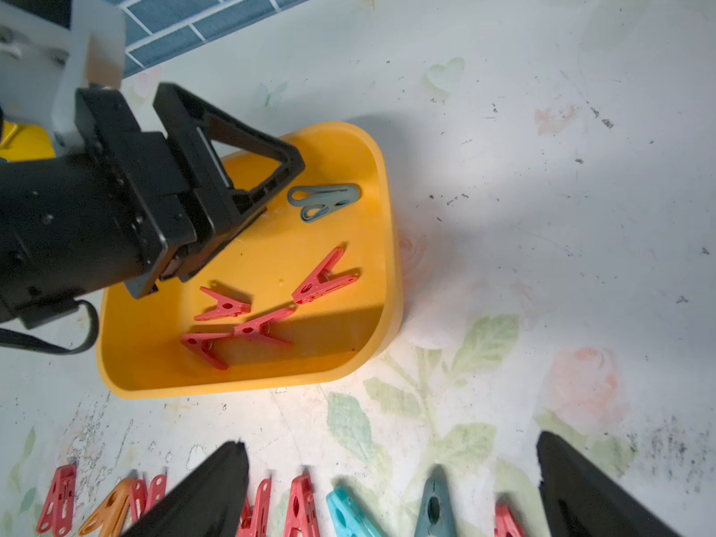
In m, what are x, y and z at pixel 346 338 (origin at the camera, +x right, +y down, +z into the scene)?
(-0.008, 0.053, 0.245)

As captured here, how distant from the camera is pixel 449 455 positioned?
196 millimetres

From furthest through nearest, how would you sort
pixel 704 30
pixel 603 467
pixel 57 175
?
pixel 704 30
pixel 603 467
pixel 57 175

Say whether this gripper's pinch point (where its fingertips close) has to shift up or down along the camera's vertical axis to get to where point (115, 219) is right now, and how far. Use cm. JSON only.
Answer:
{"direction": "up", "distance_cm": 7.4}

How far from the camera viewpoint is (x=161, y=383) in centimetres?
24.9

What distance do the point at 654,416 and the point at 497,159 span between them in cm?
19.0

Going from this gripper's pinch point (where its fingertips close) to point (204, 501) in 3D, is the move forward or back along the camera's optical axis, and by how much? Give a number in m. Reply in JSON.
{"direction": "back", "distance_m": 0.018}

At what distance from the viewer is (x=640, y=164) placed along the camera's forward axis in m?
0.195

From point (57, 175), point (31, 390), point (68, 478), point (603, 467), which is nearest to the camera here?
point (57, 175)

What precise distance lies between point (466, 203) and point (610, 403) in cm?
15.6

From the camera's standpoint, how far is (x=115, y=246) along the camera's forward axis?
152 mm

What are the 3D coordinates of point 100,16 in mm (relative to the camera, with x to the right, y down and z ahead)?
(-131, -120, 172)

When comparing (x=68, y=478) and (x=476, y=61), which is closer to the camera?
(x=476, y=61)

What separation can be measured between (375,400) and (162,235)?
16.8 cm

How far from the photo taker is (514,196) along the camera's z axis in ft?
0.731

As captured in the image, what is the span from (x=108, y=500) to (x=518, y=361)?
1.204ft

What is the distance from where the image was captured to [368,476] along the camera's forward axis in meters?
0.213

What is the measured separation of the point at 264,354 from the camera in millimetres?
271

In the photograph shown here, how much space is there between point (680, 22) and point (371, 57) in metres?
0.250

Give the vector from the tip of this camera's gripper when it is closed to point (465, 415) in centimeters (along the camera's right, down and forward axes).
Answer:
(6.5, 4.0, 10.5)

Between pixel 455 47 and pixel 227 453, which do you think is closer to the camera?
pixel 227 453

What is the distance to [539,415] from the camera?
7.15 inches

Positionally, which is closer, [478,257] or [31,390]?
[478,257]

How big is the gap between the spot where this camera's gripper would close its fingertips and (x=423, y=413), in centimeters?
13.0

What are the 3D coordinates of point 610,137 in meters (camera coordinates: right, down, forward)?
(0.184, -0.089, 0.207)

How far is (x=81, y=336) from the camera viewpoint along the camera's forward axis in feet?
1.237

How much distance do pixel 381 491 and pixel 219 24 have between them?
1.793 feet
